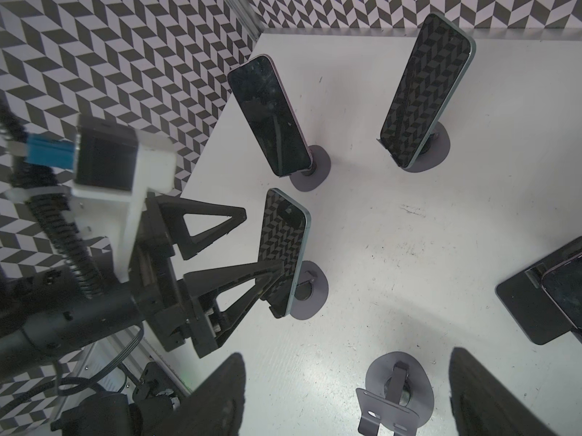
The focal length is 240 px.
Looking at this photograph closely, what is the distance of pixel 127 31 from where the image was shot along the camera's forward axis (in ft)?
1.673

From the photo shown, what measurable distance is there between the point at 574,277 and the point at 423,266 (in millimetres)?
153

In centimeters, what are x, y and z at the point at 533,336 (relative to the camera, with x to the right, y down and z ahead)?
(26.9, 12.3, 22.8)

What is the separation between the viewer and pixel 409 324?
300mm

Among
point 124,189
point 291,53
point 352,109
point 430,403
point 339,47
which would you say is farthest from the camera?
point 291,53

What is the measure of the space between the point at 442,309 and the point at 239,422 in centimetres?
29.2

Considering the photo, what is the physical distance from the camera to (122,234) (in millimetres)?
178

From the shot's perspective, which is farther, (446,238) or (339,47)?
(339,47)

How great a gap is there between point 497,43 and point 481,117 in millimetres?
131

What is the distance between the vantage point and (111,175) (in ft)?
0.512

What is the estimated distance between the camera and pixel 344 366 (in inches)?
12.88

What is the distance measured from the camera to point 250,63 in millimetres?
333

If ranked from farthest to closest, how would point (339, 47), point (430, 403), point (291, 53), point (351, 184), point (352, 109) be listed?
point (291, 53) > point (339, 47) > point (352, 109) > point (351, 184) > point (430, 403)

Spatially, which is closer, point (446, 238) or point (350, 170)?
point (446, 238)

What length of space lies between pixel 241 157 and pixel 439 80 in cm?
40.2

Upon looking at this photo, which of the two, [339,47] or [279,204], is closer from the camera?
[279,204]

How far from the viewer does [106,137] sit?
14.9 cm

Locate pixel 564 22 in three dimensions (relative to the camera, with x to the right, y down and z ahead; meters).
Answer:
(0.372, -0.251, 0.285)

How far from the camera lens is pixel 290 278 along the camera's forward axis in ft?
0.987

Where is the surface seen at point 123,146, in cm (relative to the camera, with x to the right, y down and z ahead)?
(-9.1, -3.7, 15.4)

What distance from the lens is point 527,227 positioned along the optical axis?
261 mm

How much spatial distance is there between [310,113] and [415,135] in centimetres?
24.7

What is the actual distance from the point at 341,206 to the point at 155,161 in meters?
0.288
